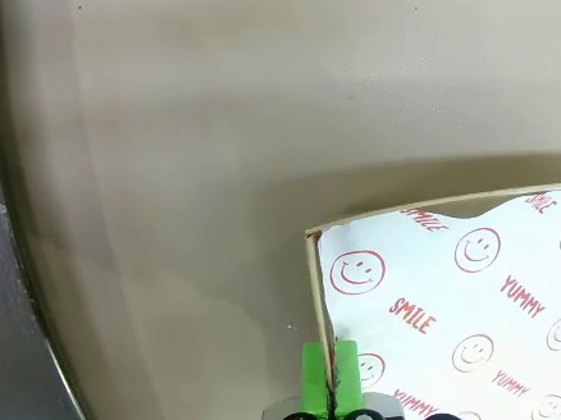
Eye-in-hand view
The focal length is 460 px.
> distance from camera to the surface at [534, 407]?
Relative to the camera, the surface at [534, 407] sits at a depth of 176 millimeters.
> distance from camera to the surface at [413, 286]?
Relative to the camera, the surface at [413, 286] sits at a depth of 152 millimeters.
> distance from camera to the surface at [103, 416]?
Relative to the camera, the surface at [103, 416] sits at a depth of 181 millimeters.
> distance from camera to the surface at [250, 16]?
Relative to the camera, the surface at [250, 16] sits at a depth of 129 millimeters.
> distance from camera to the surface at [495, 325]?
Relative to the camera, the surface at [495, 325] sits at a depth of 159 millimeters.
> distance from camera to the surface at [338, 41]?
Relative to the camera, the surface at [338, 41] sits at a depth of 131 millimeters.
